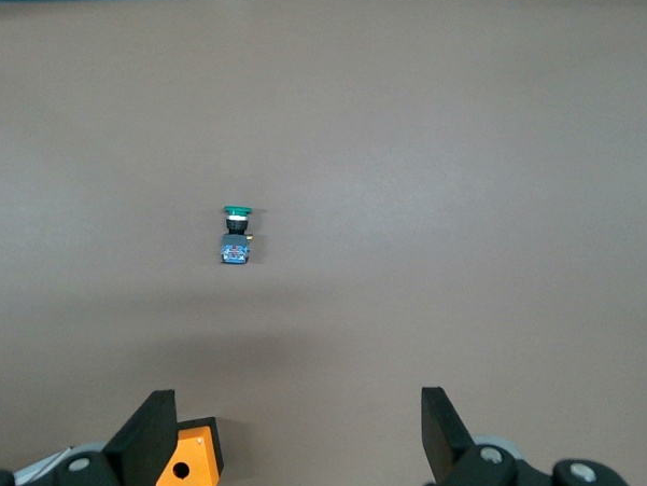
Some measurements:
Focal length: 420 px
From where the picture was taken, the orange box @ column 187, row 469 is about 54.6 centimeters away.
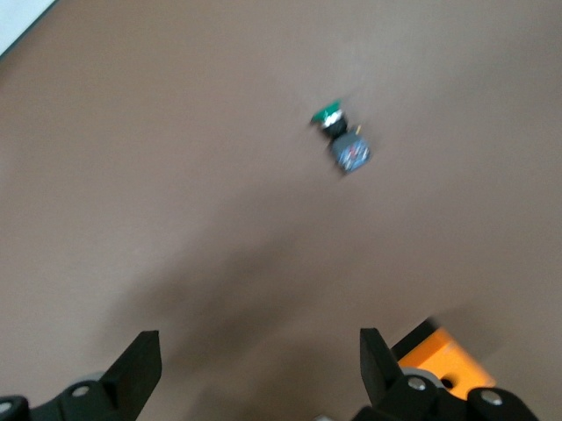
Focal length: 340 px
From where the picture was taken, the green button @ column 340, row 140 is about 38.9 centimeters away.
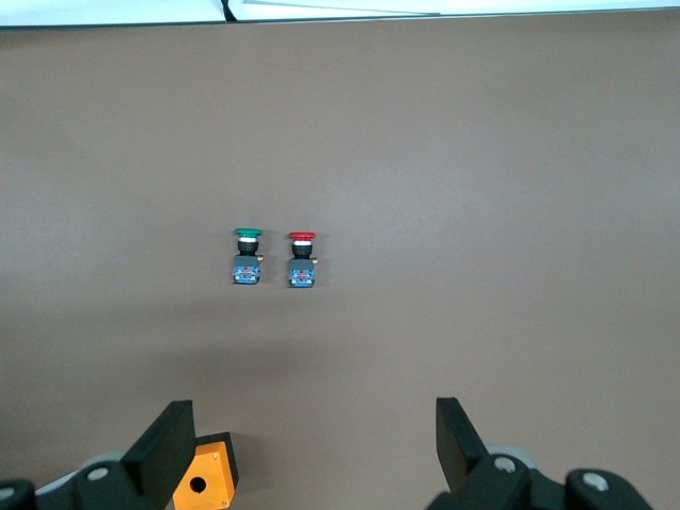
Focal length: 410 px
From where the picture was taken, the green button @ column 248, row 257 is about 58.0 centimeters away.
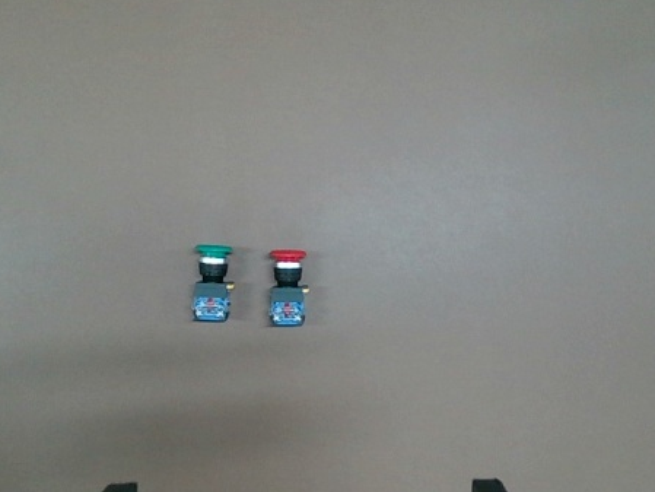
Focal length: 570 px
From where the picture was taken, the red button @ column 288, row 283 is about 58.9 centimeters away.
